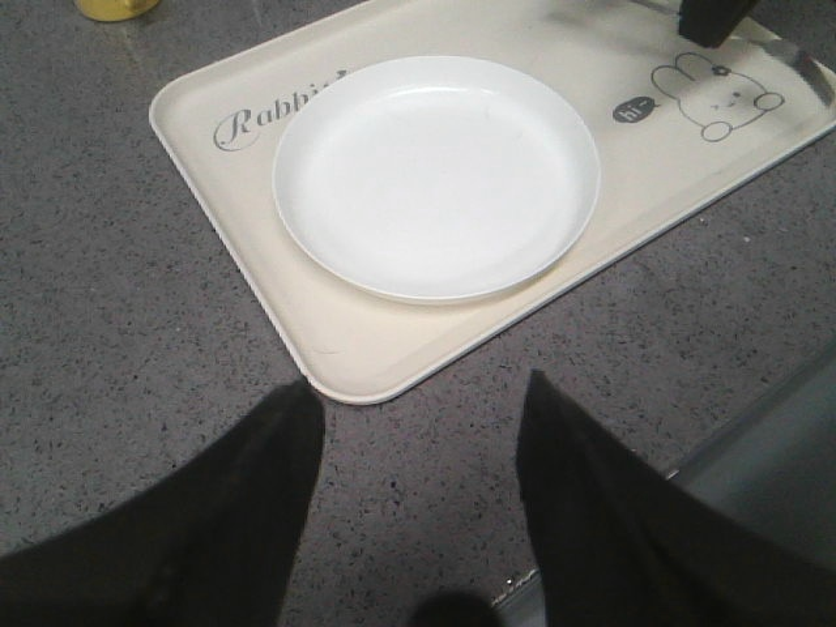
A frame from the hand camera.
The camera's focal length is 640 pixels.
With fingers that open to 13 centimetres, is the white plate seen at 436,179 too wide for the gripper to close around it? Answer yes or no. Yes.
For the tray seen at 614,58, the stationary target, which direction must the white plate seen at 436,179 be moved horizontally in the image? right
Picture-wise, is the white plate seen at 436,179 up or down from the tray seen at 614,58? down
